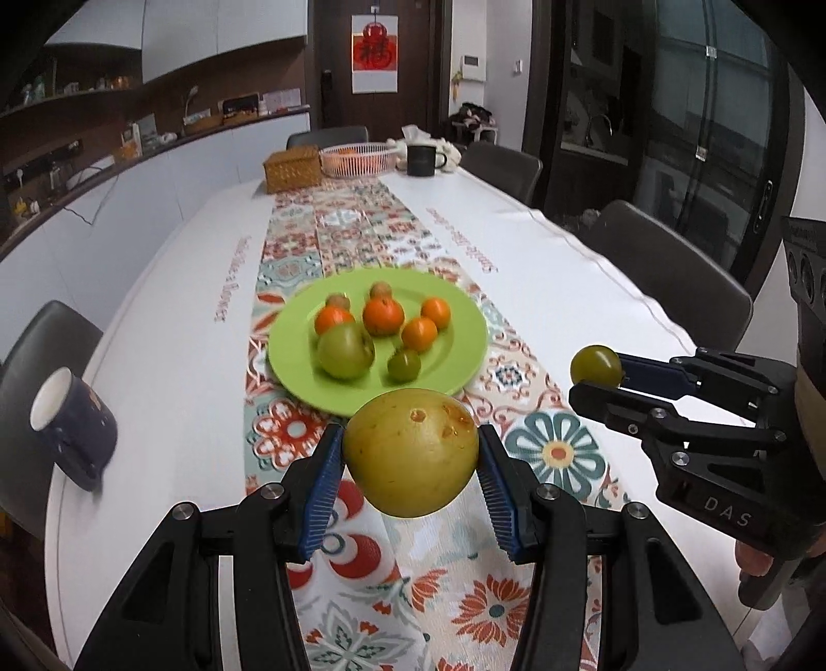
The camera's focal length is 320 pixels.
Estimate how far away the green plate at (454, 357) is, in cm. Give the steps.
Physical size: about 21.5 cm
Opposite edges: (269, 361), (481, 315)
Size in the image = sqrt((481 - 269)^2 + (361 - 315)^2) = 217 px
Depth = focal length * physical size / size in the image = 320 * 21.5 / 217 = 31.7 cm
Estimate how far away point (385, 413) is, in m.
0.10
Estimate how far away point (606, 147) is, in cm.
207.5
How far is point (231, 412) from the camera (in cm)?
25.6
